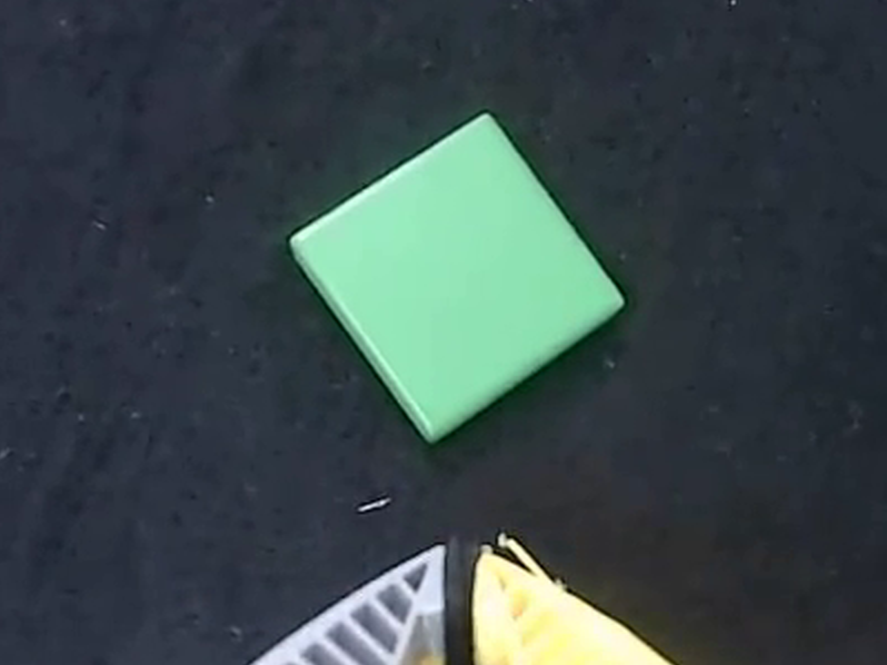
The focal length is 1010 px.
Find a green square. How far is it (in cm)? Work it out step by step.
Position in the image: (456, 274)
Opposite edges: (384, 174), (530, 376)
Apparent size = √((530 − 384)² + (376 − 174)²) = 249 px
Physical size ≈ 3.6 cm
Depth = focal length × physical size ÷ apparent size = 1010 × 3.6 ÷ 249 = 14.6 cm
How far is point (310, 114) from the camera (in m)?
0.152
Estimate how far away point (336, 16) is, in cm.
15.4
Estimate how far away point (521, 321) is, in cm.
14.5
